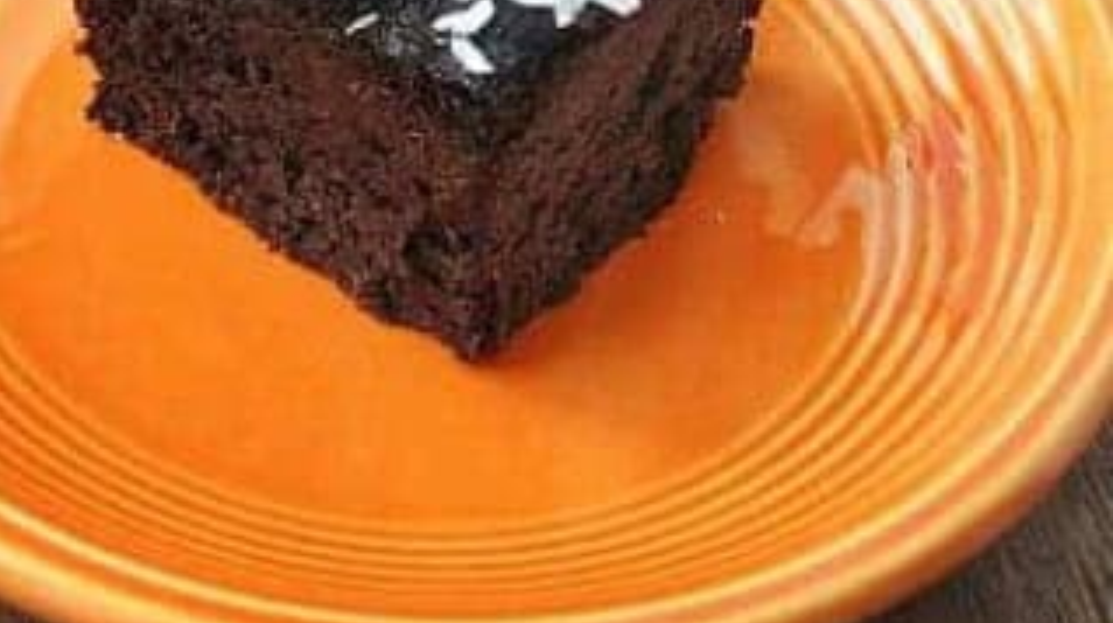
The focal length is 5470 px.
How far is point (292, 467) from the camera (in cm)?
63.3
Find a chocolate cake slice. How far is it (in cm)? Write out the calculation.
Location: (435, 36)
Edge pixels: (85, 50), (750, 22)
Span in the image = sqrt((750 - 85)**2 + (50 - 22)**2) = 666 px
Actual span ~ 8.0 cm
Distance from the camera = focal length * actual span / span in the image = 5470 * 8.0 / 666 = 65.7 cm
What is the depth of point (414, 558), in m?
0.621
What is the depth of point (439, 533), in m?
0.626
